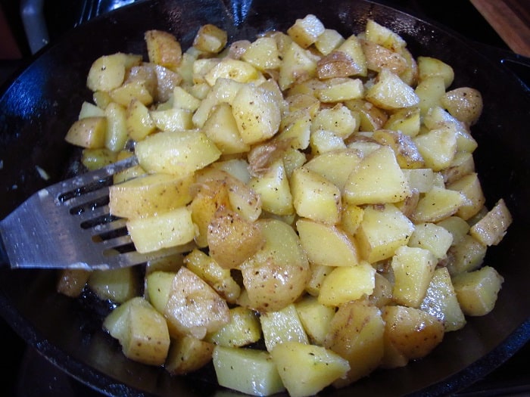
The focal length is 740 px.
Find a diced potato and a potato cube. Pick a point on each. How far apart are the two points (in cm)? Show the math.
Diced potato: at (276, 268), depth: about 31.8 cm
Potato cube: at (176, 152), depth: about 33.6 cm
Difference across the image: about 6.8 cm
Depth difference = 33.6 - 31.8 = 1.8 cm
Straight-line distance = sqrt(difference across the image^2 + depth difference^2) = sqrt(6.8^2 + 1.8^2) = 7.0 cm
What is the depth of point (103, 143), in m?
0.395
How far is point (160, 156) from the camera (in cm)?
33.8
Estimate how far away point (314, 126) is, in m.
0.367
